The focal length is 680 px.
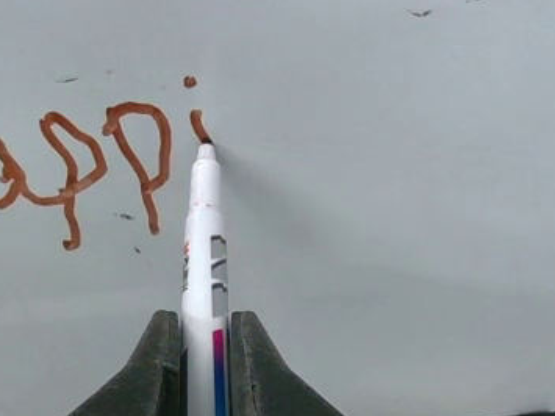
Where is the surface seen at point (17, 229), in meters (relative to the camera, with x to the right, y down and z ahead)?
(-0.083, 0.007, 0.210)

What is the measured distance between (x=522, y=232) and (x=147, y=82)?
12.6 cm

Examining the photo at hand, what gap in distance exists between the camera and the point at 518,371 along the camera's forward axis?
0.26m

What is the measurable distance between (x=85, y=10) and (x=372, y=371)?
164mm

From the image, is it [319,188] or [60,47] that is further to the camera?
[319,188]

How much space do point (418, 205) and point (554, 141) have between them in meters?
0.04

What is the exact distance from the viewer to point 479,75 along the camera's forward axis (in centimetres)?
19.0

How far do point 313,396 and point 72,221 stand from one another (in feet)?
0.45

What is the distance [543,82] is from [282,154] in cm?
7.3

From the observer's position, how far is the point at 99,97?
186mm

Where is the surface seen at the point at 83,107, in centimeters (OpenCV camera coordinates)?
(-5.4, -2.8, 18.7)

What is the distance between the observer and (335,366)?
10.01 inches

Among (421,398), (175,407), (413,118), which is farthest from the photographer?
(421,398)

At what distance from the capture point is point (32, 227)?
0.21 metres

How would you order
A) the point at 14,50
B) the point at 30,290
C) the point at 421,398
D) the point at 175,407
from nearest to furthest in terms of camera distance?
the point at 175,407 → the point at 14,50 → the point at 30,290 → the point at 421,398

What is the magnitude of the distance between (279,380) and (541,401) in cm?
20.7

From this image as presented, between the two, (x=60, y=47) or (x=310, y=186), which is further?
(x=310, y=186)

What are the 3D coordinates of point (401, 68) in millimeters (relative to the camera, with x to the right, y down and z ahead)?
(32, -37, 187)

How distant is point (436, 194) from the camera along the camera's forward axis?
0.21 metres

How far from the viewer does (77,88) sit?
0.602ft

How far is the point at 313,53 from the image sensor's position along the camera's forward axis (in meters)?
0.18

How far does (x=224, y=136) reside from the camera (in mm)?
196

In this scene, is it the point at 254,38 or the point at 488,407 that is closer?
the point at 254,38
